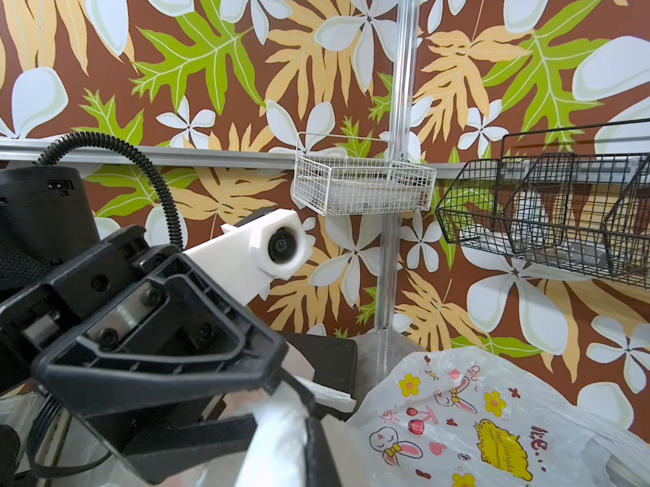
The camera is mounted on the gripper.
more remote of the spot at pixel x=282, y=299 and the spot at pixel x=501, y=278: the spot at pixel x=282, y=299
more remote of the spot at pixel x=262, y=219 and the spot at pixel x=579, y=309: the spot at pixel x=579, y=309
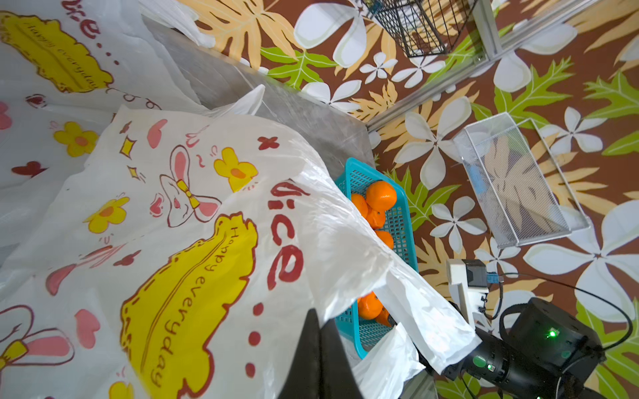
more remote of the spot at pixel x=308, y=161 and the spot at pixel x=75, y=107: the spot at pixel x=75, y=107
more remote of the spot at pixel x=202, y=89 and the spot at pixel x=104, y=57: the spot at pixel x=202, y=89
